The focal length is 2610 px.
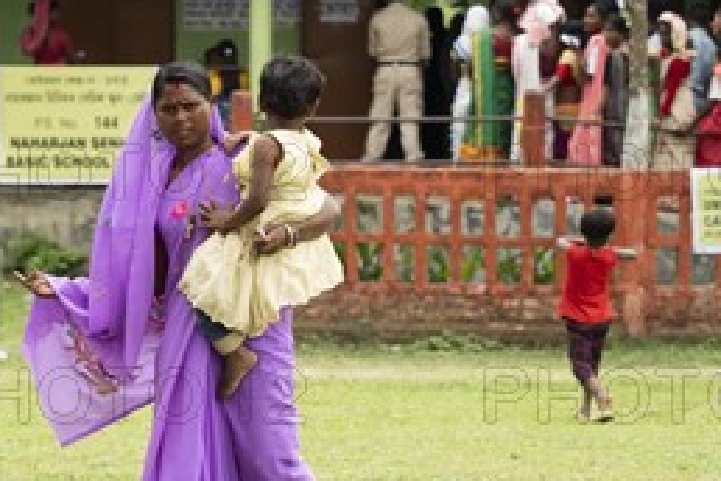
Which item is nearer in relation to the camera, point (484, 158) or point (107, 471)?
point (107, 471)

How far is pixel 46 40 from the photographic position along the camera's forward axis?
23.1 meters

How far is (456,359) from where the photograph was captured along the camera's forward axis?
17.2m

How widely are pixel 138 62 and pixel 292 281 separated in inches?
656

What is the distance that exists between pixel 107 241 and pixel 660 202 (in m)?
9.82

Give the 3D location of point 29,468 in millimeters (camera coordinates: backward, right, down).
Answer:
(-11848, -1509, 1040)

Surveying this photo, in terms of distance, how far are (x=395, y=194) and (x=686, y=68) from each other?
2.69m

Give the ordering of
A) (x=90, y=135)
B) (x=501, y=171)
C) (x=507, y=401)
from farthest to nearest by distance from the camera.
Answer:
(x=90, y=135), (x=501, y=171), (x=507, y=401)

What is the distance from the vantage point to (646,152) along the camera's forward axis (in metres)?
18.5

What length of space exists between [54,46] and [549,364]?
779 cm

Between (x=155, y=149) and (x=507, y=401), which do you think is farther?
(x=507, y=401)

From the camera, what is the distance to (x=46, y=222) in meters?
21.6

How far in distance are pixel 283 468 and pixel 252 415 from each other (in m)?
0.19

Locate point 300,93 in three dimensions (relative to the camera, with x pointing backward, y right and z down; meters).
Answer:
(-8.36, -0.19, -0.47)

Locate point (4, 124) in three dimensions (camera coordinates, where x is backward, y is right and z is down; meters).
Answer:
(-21.63, -2.96, -0.97)

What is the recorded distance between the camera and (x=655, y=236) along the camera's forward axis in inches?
694

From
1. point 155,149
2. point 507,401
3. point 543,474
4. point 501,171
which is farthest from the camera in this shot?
point 501,171

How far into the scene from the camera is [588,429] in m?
13.5

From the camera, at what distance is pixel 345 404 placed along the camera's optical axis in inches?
573

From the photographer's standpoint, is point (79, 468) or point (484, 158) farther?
point (484, 158)

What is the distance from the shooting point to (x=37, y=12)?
23107mm

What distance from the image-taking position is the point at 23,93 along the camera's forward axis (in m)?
21.6

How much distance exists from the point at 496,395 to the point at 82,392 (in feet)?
21.9
